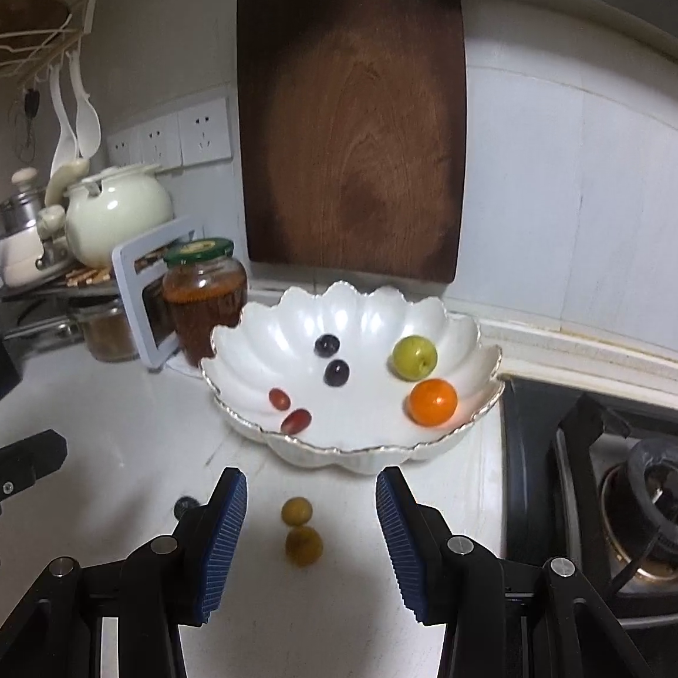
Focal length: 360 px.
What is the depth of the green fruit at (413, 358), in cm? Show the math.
True size ≈ 4.8 cm
Edge pixels: (391, 358), (437, 358)
Apparent size = 437 - 391 = 46 px
Distance from the camera = focal length · true size / apparent size = 360 · 4.8 / 46 = 37.6 cm
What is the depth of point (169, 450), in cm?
32.7
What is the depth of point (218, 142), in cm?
40.3
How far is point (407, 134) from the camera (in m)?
0.309
